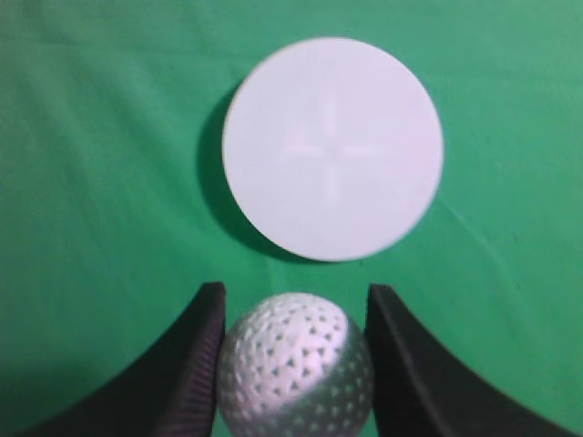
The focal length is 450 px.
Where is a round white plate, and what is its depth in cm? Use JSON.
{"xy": [333, 147], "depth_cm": 24.8}
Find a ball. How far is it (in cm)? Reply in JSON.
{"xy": [293, 364], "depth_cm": 9.4}
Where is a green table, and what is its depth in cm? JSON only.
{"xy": [82, 182], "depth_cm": 28.5}
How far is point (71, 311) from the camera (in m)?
0.28
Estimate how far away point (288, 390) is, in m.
0.09
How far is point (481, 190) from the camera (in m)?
0.24
